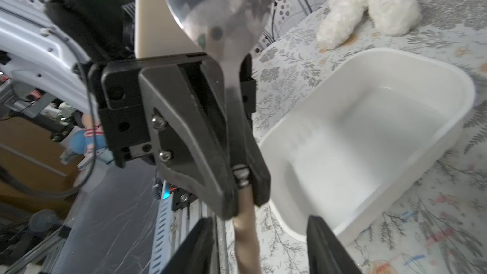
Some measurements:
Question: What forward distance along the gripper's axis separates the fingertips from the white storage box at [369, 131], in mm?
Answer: Approximately 196 millimeters.

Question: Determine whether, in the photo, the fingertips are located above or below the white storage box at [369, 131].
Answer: Below.

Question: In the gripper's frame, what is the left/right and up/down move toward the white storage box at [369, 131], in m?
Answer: Right by 0.152 meters / down by 0.079 meters.

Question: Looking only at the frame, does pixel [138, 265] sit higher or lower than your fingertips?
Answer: Lower.

